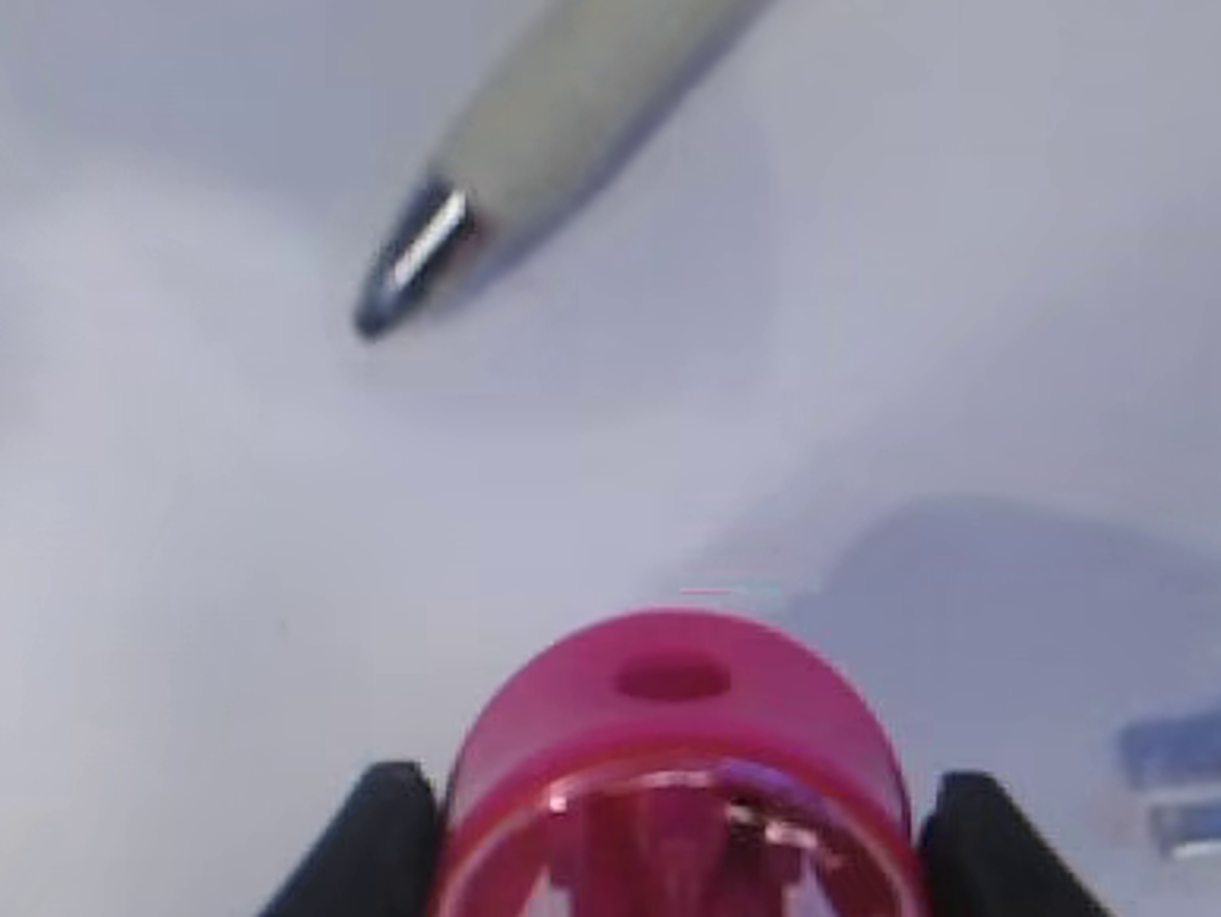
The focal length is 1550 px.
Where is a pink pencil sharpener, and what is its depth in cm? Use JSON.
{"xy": [675, 890], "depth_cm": 10.0}
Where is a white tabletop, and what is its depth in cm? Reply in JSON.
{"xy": [49, 580], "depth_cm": 15.7}
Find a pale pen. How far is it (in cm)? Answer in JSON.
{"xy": [618, 20], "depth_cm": 12.5}
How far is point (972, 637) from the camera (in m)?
0.157
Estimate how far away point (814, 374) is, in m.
0.146
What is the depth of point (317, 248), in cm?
14.2
